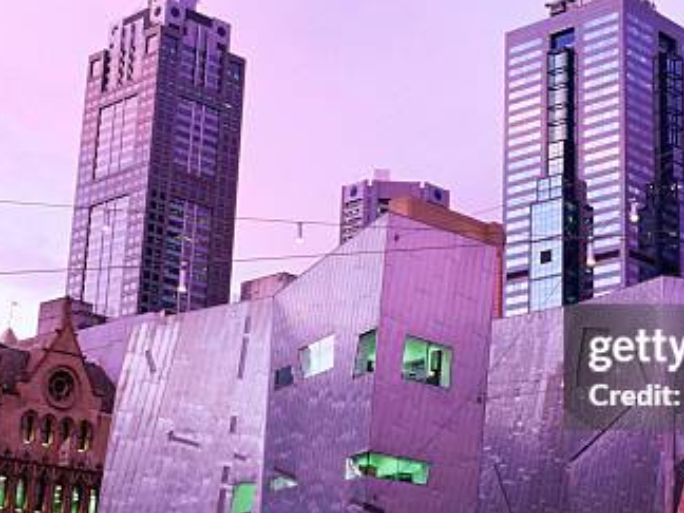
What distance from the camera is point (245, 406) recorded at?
2306 inches

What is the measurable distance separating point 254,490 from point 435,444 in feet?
27.8

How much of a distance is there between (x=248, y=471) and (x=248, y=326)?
6.17 meters

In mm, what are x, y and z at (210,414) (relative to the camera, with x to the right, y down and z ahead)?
(-5356, 6454, 60274)

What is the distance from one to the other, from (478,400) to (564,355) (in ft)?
14.7

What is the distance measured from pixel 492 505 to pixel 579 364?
654cm

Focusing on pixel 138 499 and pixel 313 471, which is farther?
pixel 138 499

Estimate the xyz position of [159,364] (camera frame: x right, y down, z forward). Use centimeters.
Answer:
(-788, 466, 6418)

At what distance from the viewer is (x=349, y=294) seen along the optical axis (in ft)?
172

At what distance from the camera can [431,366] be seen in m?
52.2

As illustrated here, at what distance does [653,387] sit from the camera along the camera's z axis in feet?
179

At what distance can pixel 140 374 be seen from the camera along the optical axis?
65.2 m

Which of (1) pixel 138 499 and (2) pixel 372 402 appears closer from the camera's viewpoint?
(2) pixel 372 402

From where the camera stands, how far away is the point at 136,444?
211ft

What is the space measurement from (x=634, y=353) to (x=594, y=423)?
3074 mm

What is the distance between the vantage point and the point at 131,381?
6558 centimetres

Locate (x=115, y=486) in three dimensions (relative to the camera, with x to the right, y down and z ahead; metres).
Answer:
(-9.82, 9.99, 64.58)

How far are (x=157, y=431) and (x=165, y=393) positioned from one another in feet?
5.39

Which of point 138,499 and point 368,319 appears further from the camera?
point 138,499

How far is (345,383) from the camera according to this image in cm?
5138

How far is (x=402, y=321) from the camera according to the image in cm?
5079
